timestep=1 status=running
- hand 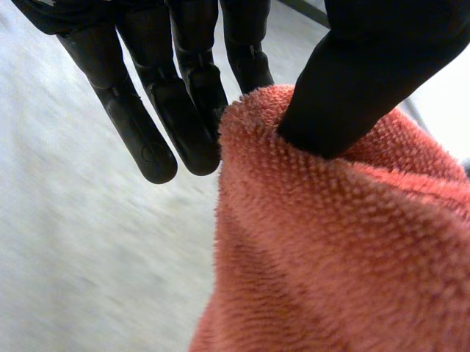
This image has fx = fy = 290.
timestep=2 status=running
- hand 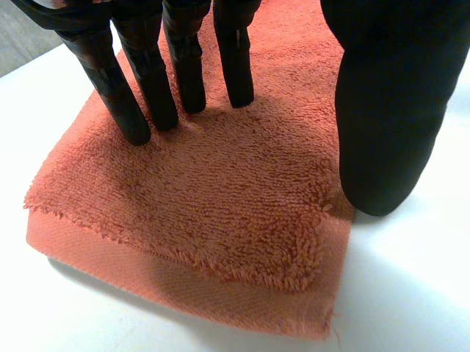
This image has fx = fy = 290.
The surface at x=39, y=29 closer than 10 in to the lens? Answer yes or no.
no

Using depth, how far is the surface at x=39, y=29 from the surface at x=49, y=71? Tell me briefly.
Around 11.2 in.

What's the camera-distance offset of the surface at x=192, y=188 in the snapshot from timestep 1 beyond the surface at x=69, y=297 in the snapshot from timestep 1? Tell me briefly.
My estimate is 10.2 in.

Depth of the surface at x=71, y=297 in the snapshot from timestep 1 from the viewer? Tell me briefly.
Around 20.1 in.

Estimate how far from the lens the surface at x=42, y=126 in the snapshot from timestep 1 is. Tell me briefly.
Roughly 23.7 in.

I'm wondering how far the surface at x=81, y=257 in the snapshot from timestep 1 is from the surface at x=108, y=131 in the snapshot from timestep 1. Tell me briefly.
approx 12.0 in

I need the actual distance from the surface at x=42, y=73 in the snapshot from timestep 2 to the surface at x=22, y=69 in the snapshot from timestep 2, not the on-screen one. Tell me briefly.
I get 6.5 in.

